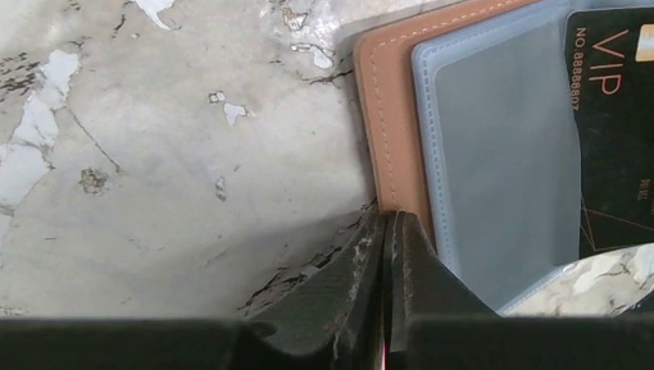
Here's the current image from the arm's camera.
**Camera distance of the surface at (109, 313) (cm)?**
About 13.4 centimeters

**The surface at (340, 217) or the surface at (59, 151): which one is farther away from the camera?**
The surface at (340, 217)

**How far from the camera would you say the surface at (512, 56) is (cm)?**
About 13.9 centimeters

